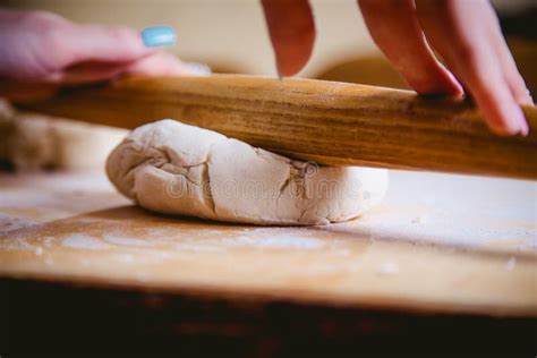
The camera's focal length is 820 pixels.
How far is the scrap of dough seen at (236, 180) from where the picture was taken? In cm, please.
Around 32.8cm
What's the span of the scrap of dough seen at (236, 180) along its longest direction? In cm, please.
Around 11.0cm
